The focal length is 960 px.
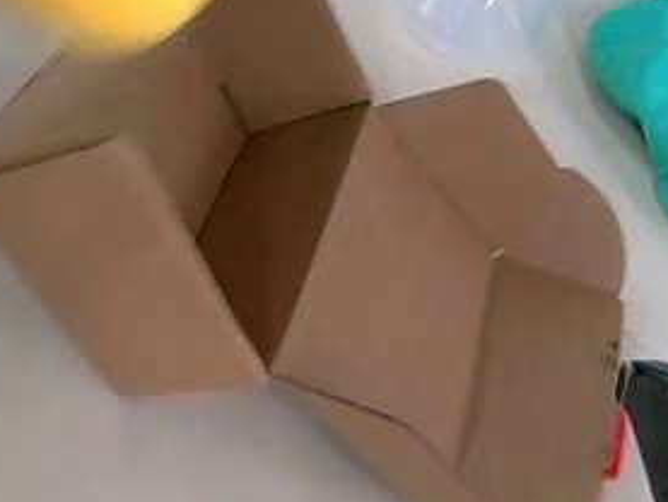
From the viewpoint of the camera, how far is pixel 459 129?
0.37 m

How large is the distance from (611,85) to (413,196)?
21.0 centimetres

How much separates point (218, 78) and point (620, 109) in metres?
0.26

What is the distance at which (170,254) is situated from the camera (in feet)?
0.78

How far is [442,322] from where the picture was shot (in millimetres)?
361

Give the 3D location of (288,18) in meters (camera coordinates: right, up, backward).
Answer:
(-0.017, 0.082, -0.343)

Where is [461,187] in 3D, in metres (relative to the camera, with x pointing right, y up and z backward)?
(0.051, 0.025, -0.392)

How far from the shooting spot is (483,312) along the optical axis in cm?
39.0

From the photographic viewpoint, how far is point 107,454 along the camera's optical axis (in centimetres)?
27.8

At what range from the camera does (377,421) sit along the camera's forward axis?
0.28 m

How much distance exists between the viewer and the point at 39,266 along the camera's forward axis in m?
0.26

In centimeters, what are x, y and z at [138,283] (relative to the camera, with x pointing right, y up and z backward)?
(-5.2, -0.9, -25.0)

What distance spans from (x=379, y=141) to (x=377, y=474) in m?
0.12

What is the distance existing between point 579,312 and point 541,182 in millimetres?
55

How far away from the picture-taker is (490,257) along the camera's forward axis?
0.41m

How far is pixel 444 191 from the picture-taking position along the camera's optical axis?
1.291 ft

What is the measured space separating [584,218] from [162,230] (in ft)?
0.71
